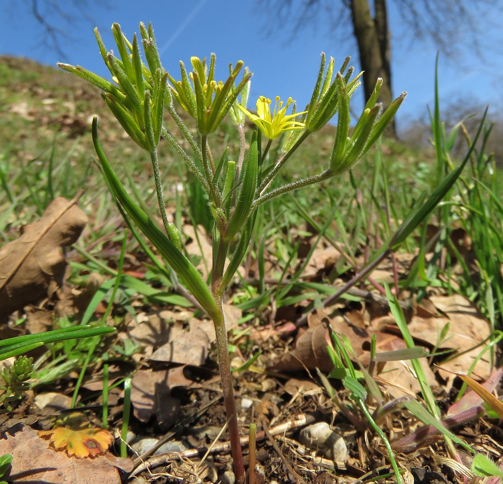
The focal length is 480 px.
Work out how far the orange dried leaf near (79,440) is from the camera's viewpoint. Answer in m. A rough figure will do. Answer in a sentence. The orange dried leaf near (79,440) lies at roughly 0.13 metres from the camera.
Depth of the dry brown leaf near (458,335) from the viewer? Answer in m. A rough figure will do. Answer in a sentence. The picture puts the dry brown leaf near (458,335) at a depth of 0.19 metres.
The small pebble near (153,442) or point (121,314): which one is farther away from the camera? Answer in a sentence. Comparing point (121,314) and the small pebble near (153,442), the more distant object is point (121,314).
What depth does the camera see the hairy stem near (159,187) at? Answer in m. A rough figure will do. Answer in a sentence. The hairy stem near (159,187) has a depth from the camera of 0.12 metres.
